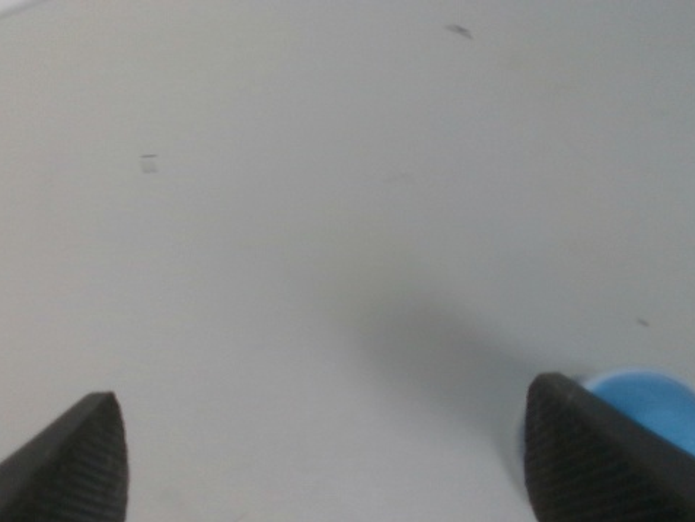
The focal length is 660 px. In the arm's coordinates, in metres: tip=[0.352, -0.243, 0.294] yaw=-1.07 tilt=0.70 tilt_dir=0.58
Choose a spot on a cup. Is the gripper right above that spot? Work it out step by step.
Cup: pixel (666, 417)
Going straight down, the gripper lands at: (364, 461)
Error right in the picture ≈ 0.165 m
Error up in the picture ≈ 0.016 m
Picture right, in the arm's axes = (cos(yaw), sin(yaw)) = (cos(-1.07), sin(-1.07)) = (0.480, -0.877)
Picture up, in the arm's axes = (-sin(yaw), cos(yaw)) = (0.877, 0.480)
Move = error right × picture right + error up × picture up = 0.165 × (0.480, -0.877) + 0.016 × (0.877, 0.480) = (0.093, -0.137) m
New position = tip + move = (0.352, -0.243) + (0.093, -0.137) = (0.445, -0.380) m
Distance to move = √(0.093² + (-0.137)²) = 0.166 m
Lined up (within 0.02 m)? 0.166 ≥ 0.02, so no
